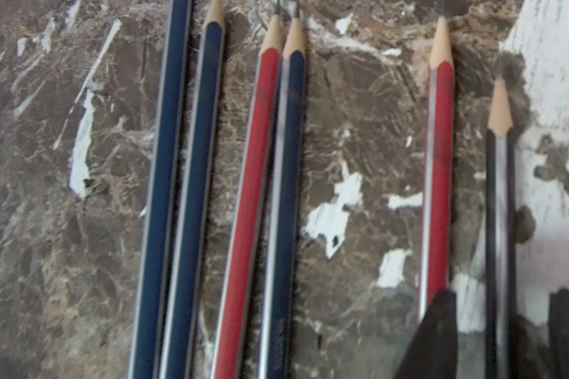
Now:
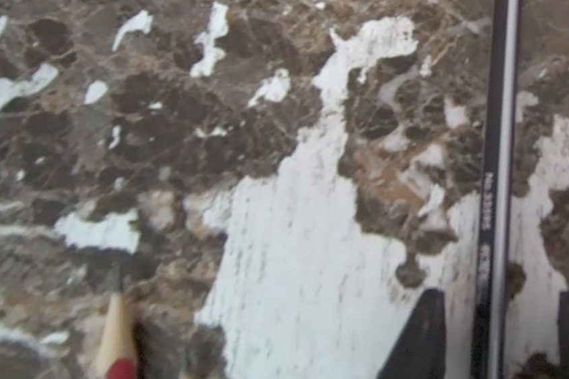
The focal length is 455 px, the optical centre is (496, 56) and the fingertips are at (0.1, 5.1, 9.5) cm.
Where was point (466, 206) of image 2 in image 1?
out of view
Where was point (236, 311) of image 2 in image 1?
[535, 43]
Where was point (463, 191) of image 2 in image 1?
out of view
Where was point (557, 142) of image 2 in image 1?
out of view
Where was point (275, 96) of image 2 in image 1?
out of view
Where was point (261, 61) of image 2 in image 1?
out of view
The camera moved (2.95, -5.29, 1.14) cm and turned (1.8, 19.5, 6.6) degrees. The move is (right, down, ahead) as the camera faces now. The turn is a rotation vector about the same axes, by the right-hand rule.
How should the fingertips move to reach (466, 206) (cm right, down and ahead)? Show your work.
In image 1: out of view, so can't triangulate
Depth ≈ 10.6 cm
Right of the camera ≈ -0.7 cm
Down from the camera ≈ 3.3 cm
From the fingertips = (right, down, depth) - fingertips = (-0.7, 3.3, 10.6) - (0.1, 5.1, 9.5) = (-0.8, -1.8, 1.1) cm
Would the fingertips close on that exact spot? no
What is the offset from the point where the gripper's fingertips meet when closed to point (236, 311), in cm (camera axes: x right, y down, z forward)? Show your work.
In image 1: (535, 43)
Lens distortion: small
Corrected for the turn = (535, 43) rotated by (-1.8, -19.5, -6.6) degrees = (377, 62)
Shift in y = 62 - 311 = -249 px
Pixels from centre = 62 - 56 = 6 px
Depth = (focal length · move down - pixels from centre · move ahead) / shift = (455 · (-5.29) - 6 · 1.14) / (-249) = (-2406.95 - 6.84) / (-249) = -2413.79 / (-249) = 9.7 cm
Right of the camera ≈ -5.6 cm
Down from the camera ≈ 5.1 cm
From the fingertips = (right, down, depth) - fingertips = (-5.6, 5.1, 9.7) - (0.1, 5.1, 9.5) = (-5.7, 0.0, 0.2) cm
Would the fingertips close on that exact spot? no
